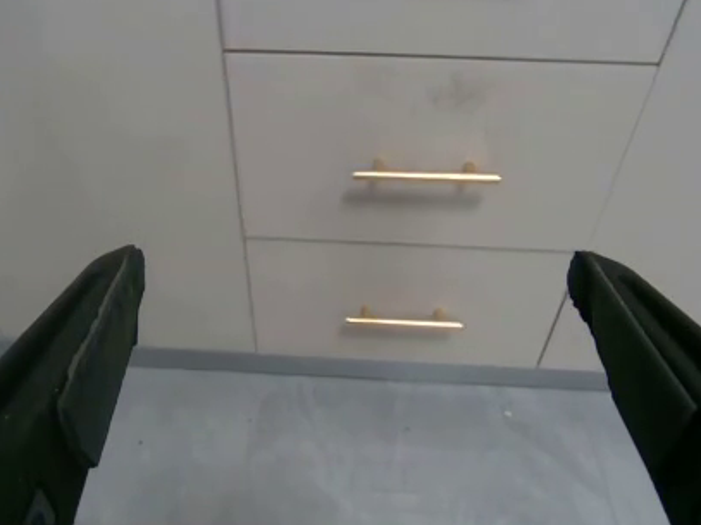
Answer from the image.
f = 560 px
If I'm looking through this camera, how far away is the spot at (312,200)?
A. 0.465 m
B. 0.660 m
B
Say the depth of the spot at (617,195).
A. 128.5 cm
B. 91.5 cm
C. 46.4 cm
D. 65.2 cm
D
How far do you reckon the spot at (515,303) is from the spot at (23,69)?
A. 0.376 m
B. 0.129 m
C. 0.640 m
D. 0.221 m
C
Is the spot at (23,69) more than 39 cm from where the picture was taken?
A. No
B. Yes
B
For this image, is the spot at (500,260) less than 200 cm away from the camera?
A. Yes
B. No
A
